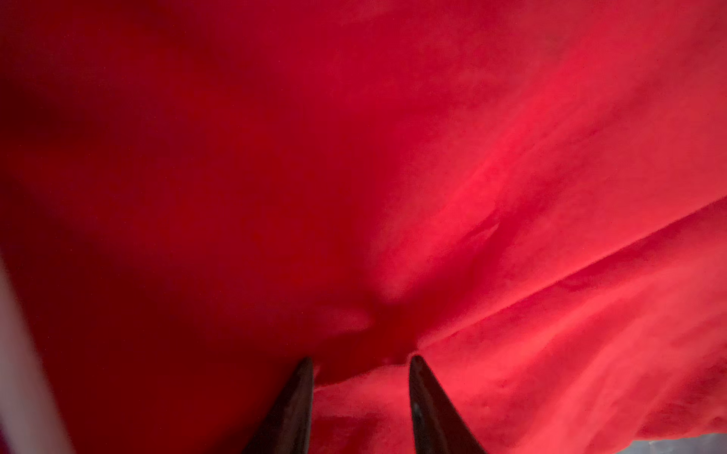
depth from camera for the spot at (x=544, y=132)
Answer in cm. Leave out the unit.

8.3

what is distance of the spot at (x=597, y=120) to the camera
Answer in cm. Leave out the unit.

8.4

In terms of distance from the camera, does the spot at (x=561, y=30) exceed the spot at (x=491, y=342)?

No

